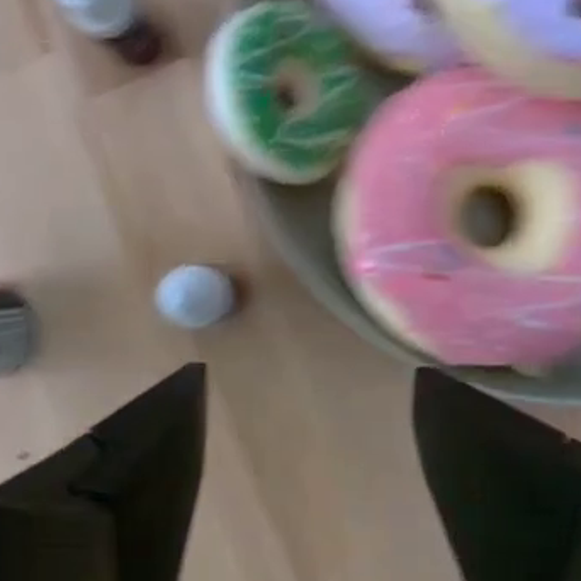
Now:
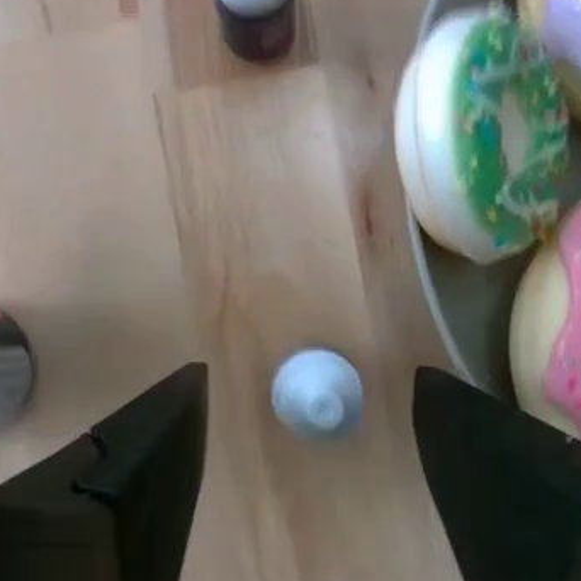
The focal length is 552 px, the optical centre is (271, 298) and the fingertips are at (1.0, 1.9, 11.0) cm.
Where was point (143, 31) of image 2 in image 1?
[56, 62]
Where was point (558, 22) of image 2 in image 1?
out of view
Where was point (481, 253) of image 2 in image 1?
[288, 178]
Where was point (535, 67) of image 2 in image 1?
[299, 37]
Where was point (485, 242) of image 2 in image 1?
[285, 170]
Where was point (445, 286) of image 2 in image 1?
[291, 205]
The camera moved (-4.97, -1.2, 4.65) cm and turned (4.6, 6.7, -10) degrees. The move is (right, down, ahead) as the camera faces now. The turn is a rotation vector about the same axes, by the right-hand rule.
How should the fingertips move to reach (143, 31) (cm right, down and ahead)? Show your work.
Match in image 1: (56, 62)
Lens distortion: small
Corrected for the turn = (56, 62) rotated by (-4.6, -6.7, 10) degrees = (29, 63)
Disparity in x = 29 - 143 = -114 px
Pixels from centre = 29 - 271 = -242 px
Depth = (focal length * move right - pixels from centre * move ahead) / disparity = (552 * (-4.97) - (-242) * 4.65) / (-114) = (-2743.44 - (-1125.3)) / (-114) = -1618.14 / (-114) = 14.2 cm
Right of the camera = (x - centre x) * depth / focal length = (143 - 271) * 14.2 / 552 = -3.3 cm
Down from the camera = (y - centre y) * depth / focal length = (31 - 298) * 14.2 / 552 = -6.9 cm
From the fingertips = (right, down, depth) - fingertips = (-3.3, -6.9, 14.2) - (1.0, 1.9, 11.0) = (-4.3, -8.8, 3.2) cm
Is that point where the fingertips would close? no
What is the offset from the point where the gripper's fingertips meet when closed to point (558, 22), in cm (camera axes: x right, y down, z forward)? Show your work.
Match in image 1: out of view, so can't triangulate
Depth ≈ 11.3 cm
Right of the camera = (x - centre x) * depth / focal length = (558 - 271) * 11.3 / 552 = 5.9 cm
Down from the camera = (y - centre y) * depth / focal length = (22 - 298) * 11.3 / 552 = -5.7 cm
From the fingertips = (right, down, depth) - fingertips = (5.9, -5.7, 11.3) - (1.0, 1.9, 11.0) = (4.9, -7.6, 0.3) cm
Is that point where the fingertips would close? no
